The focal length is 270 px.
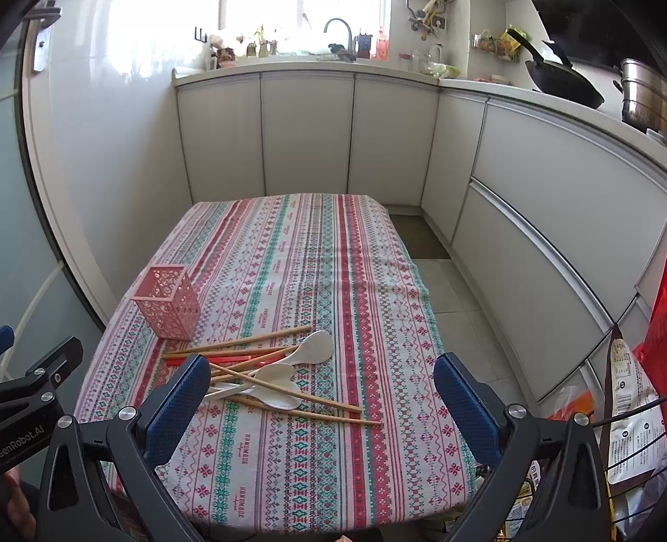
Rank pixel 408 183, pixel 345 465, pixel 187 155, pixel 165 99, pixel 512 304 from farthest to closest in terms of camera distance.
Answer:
pixel 408 183 > pixel 187 155 > pixel 165 99 > pixel 512 304 > pixel 345 465

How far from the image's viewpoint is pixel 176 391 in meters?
0.08

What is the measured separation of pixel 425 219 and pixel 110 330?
1.44 metres

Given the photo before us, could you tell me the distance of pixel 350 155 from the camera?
3.832ft

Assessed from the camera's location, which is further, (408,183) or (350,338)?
(408,183)

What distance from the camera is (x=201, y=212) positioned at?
706mm

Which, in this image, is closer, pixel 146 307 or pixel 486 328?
pixel 146 307

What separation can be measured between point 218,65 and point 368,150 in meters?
1.05

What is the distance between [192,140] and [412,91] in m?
1.05

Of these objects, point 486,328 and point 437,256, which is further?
point 437,256

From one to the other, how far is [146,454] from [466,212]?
1.09 m

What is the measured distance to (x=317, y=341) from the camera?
37.4 centimetres

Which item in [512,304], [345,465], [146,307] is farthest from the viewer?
[512,304]

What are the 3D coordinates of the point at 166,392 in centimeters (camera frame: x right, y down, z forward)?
(-5.9, 4.3, 7.3)

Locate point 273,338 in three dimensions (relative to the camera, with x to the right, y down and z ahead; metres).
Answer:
(-0.093, 0.105, 0.396)

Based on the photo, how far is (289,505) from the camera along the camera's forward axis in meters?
0.21

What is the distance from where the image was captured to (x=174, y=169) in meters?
1.00

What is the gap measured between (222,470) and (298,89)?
125.3cm

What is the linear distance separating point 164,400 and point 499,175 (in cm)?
94.4

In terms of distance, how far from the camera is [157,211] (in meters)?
0.88

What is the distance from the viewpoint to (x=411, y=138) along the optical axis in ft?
3.69

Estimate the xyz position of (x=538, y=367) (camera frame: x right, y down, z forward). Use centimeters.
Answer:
(57.7, 26.3, 54.0)

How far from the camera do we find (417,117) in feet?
3.46
